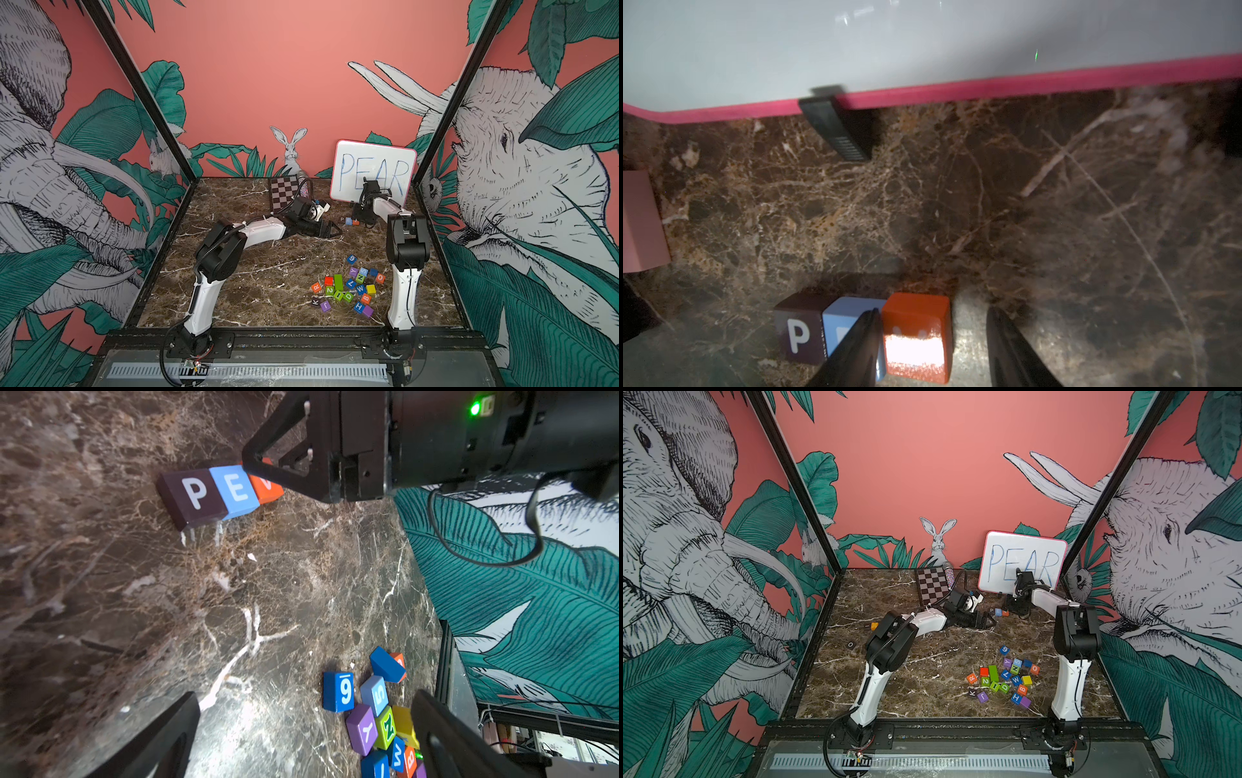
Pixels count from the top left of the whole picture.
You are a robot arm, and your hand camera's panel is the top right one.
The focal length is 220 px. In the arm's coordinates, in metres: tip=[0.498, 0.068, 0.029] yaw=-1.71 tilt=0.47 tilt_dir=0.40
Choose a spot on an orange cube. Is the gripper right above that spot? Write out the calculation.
Orange cube: at (918, 335)
Where the gripper would land: (930, 322)
Gap right in the picture ≈ -0.005 m
Gap up in the picture ≈ -0.005 m
Picture right, in the arm's axes = (cos(yaw), sin(yaw)) = (cos(-1.71), sin(-1.71)) = (-0.139, -0.990)
Picture up, in the arm's axes = (-sin(yaw), cos(yaw)) = (0.990, -0.139)
Move = gap right × picture right + gap up × picture up = -0.005 × (-0.139, -0.990) + (-0.005) × (0.990, -0.139) = (-0.004, 0.006) m
New position = tip + move = (0.498, 0.068) + (-0.004, 0.006) = (0.494, 0.074) m
Length of the move = √((-0.004)² + 0.006²) = 0.007 m
Lined up (within 0.02 m)? 0.007 < 0.02, so yes
